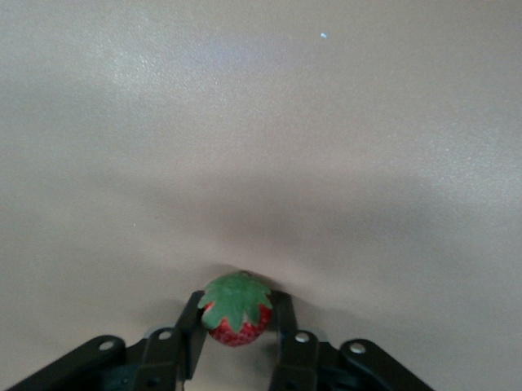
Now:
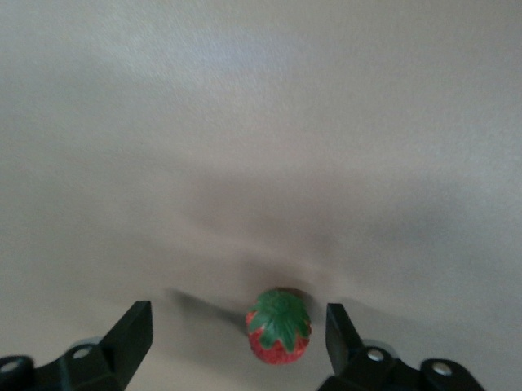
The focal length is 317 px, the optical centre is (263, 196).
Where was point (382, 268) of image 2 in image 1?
[403, 324]
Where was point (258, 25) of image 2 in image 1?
[272, 98]
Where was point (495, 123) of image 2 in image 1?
[503, 182]
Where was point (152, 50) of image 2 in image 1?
[165, 124]
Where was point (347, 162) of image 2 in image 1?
[365, 225]
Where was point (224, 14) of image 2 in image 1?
[237, 88]
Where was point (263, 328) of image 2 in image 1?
moved
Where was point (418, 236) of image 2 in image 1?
[436, 291]
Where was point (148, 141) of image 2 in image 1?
[163, 214]
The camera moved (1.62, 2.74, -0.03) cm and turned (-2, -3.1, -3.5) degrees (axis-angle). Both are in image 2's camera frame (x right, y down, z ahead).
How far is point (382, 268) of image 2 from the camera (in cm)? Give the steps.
In image 1: (403, 324)
Lens distortion: small
Without the rotation = (403, 324) rotated by (2, 3.1, 3.5) degrees = (414, 323)
Shift in y = 323 - 268 = 55 px
Pixels from centre = 323 - 196 = 127 px
Depth = (focal length × move down - pixels from centre × move ahead) / shift = (317 × 2.74 - 127 × (-0.03)) / 55 = (868.58 - (-3.81)) / 55 = 872.39 / 55 = 15.9 cm
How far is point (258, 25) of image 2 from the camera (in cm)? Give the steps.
In image 1: (272, 98)
Lens distortion: small
Without the rotation = (272, 98) rotated by (2, 3.1, 3.5) degrees = (296, 87)
Shift in y = 87 - 25 = 62 px
Pixels from centre = 87 - 196 = -109 px
Depth = (focal length × move down - pixels from centre × move ahead) / shift = (317 × 2.74 - (-109) × (-0.03)) / 62 = (868.58 - 3.27) / 62 = 865.31 / 62 = 14.0 cm
